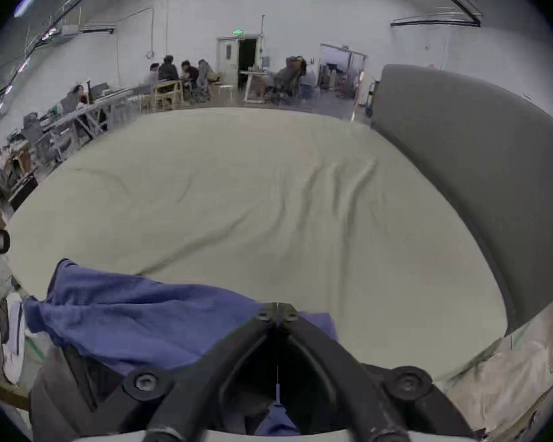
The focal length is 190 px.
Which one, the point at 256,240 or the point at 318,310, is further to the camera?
the point at 256,240

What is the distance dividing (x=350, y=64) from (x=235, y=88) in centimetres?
423.0

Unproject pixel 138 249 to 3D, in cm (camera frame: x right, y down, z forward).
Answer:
(-26.4, 5.5, 29.7)

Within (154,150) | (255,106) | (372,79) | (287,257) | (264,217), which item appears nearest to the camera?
(287,257)

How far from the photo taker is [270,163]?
56.3 centimetres

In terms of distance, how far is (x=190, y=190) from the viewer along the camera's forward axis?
0.437m

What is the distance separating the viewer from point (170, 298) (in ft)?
0.777

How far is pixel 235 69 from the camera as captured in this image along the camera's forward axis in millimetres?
5145

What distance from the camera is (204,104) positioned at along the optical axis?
12.192 feet

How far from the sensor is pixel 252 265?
1.000 feet

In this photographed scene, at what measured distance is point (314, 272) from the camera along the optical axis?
305 millimetres

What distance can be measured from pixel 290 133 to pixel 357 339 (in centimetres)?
82.0

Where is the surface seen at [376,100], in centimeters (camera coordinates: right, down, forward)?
(71.3, -86.4, 105.7)

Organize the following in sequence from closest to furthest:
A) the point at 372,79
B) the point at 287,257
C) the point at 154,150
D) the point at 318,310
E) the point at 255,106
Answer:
1. the point at 318,310
2. the point at 287,257
3. the point at 154,150
4. the point at 255,106
5. the point at 372,79

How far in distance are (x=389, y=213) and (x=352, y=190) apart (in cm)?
12.1

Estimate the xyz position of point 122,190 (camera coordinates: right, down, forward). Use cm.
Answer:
(-44.5, -8.7, 42.2)

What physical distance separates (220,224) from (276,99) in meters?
4.687

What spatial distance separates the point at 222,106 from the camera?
3.626 meters

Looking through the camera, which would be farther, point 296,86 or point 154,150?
point 296,86

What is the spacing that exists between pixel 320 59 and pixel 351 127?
21.316ft

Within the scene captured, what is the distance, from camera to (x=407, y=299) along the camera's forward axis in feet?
0.880

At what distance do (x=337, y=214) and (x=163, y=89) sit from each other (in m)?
4.390
